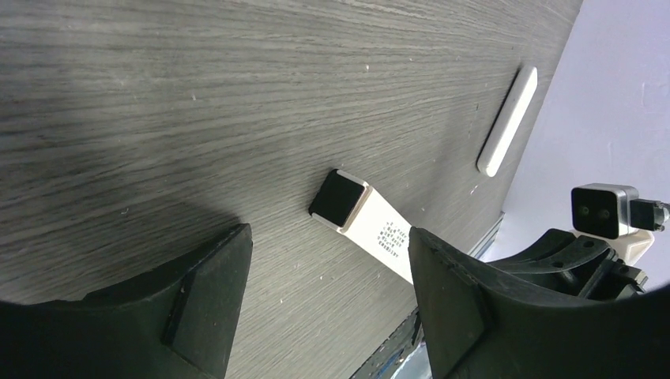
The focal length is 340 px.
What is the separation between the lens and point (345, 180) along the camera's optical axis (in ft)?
0.59

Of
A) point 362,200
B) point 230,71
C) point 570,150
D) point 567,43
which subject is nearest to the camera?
point 230,71

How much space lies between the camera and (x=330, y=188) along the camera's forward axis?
0.596 ft

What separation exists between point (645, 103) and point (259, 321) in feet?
2.28

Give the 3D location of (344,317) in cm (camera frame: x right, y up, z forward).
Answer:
(0.8, -10.4, 27.8)

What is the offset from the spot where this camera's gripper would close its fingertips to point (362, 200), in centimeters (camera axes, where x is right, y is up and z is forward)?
(1.7, 1.3, 2.3)

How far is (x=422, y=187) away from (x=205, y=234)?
212 mm

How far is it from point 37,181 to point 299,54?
9.7 centimetres

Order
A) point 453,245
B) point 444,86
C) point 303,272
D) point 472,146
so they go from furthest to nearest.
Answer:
1. point 453,245
2. point 472,146
3. point 444,86
4. point 303,272

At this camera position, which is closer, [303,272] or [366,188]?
[366,188]

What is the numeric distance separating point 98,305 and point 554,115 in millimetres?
743

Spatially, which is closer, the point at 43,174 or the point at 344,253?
the point at 43,174

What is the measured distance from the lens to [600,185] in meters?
0.29

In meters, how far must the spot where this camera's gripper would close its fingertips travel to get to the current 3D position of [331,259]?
0.08

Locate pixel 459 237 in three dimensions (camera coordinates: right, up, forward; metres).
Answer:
(0.182, -0.069, 0.499)

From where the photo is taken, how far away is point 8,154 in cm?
8.1

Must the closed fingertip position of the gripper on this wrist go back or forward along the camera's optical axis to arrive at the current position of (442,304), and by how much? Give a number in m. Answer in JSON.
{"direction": "back", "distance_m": 0.045}

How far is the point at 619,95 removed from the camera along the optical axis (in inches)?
22.37

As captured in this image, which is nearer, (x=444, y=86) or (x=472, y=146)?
(x=444, y=86)

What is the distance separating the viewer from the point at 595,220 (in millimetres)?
288

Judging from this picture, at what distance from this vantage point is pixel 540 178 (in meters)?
0.68

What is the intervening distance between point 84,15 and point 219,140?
0.172 feet

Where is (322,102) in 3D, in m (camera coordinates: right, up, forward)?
(-0.006, 0.041, 0.160)

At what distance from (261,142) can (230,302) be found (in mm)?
63

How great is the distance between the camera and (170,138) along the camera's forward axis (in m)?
0.11

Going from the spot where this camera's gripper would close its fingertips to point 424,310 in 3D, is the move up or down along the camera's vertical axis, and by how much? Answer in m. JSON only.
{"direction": "down", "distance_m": 0.026}

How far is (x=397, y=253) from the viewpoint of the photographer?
20.4 cm
